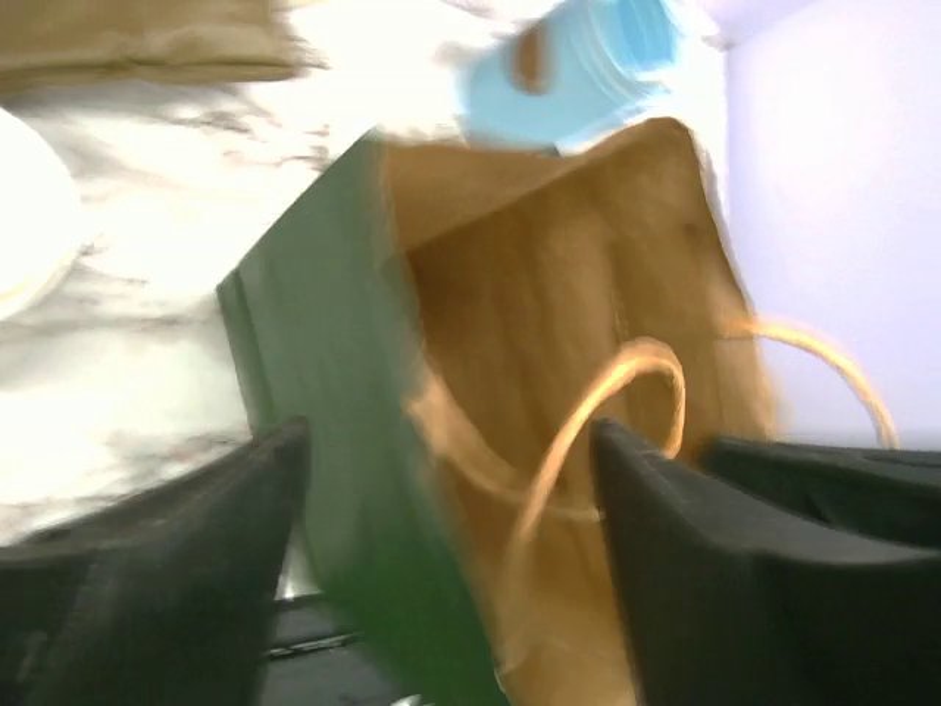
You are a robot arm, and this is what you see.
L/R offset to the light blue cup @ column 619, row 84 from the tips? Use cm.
11.2 centimeters to the right
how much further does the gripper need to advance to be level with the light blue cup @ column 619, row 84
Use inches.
13.3 inches
